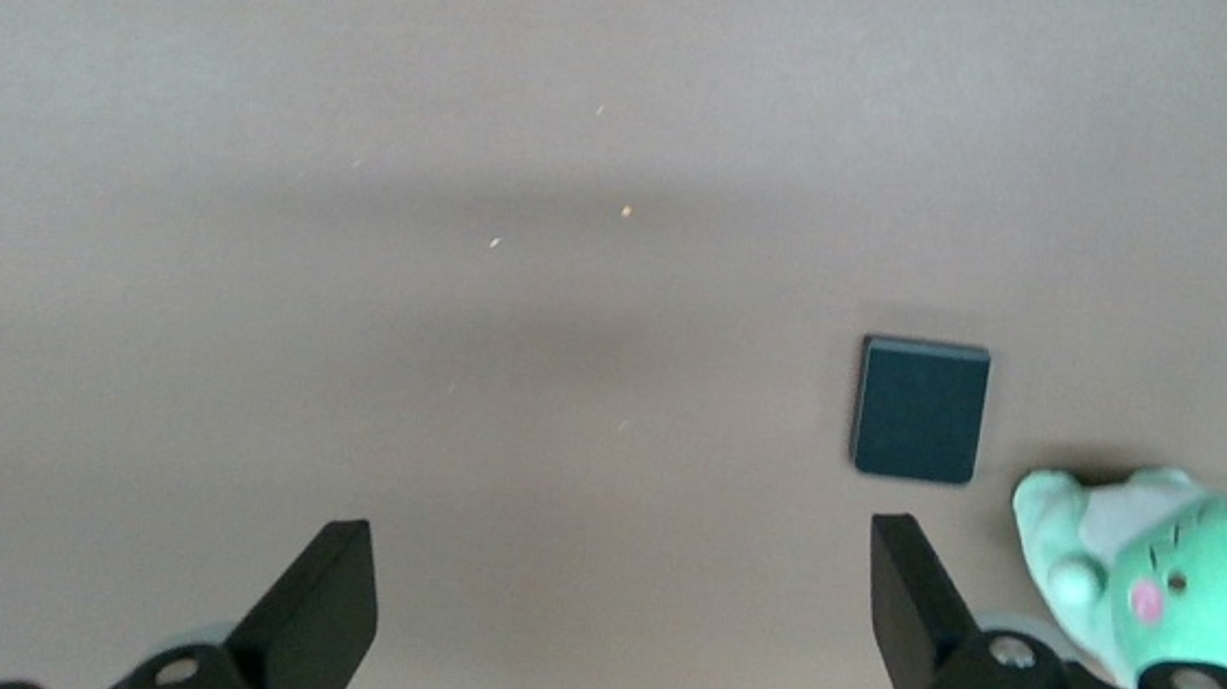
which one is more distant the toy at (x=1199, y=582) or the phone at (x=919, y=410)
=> The phone.
